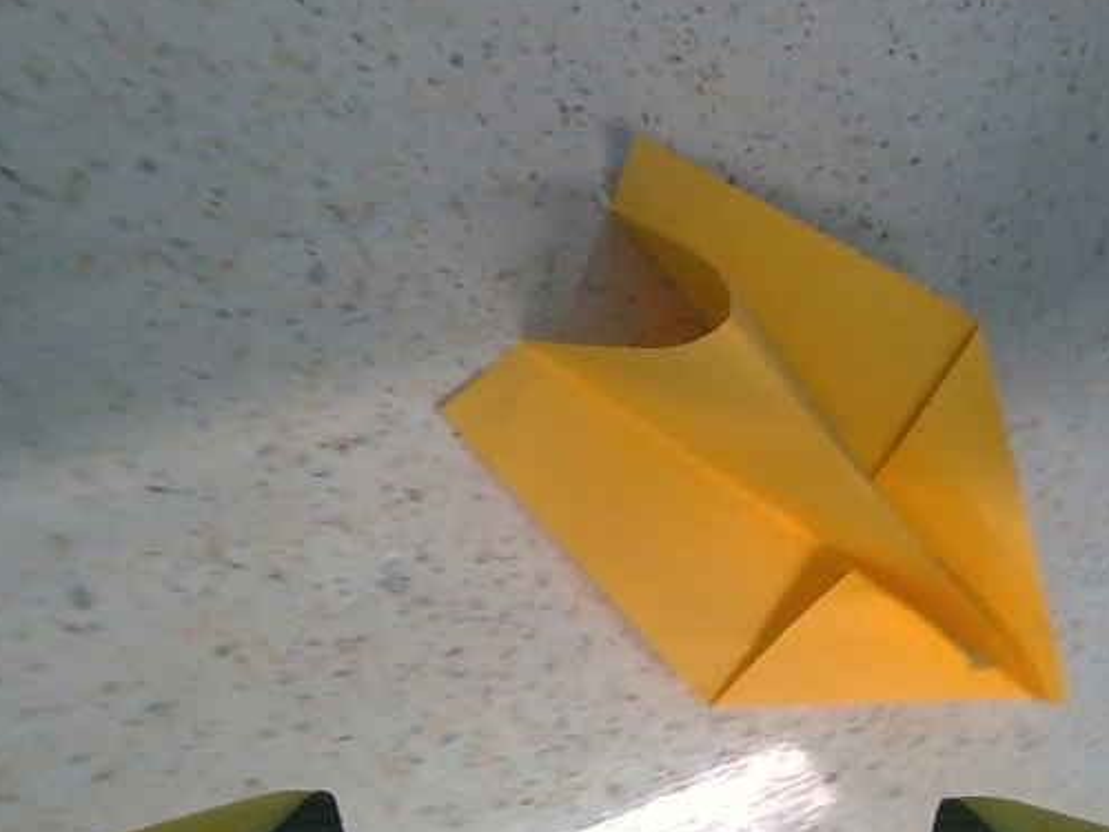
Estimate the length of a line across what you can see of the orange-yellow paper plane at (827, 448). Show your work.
Physical size ≈ 11.4 cm
Endpoints: (672, 663), (937, 298)
Size in the image = √((937 - 672)² + (663 - 298)²) = 451 px
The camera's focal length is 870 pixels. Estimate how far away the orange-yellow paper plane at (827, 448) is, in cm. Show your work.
Distance from the camera = focal length · physical size / size in the image = 870 · 11.4 / 451 = 22.0 cm
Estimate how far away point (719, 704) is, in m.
0.23
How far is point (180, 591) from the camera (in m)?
0.19
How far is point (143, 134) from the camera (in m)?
0.18
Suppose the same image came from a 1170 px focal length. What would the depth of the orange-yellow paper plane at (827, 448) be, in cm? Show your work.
Distance from the camera = focal length · physical size / size in the image = 1170 · 11.4 / 451 = 29.6 cm
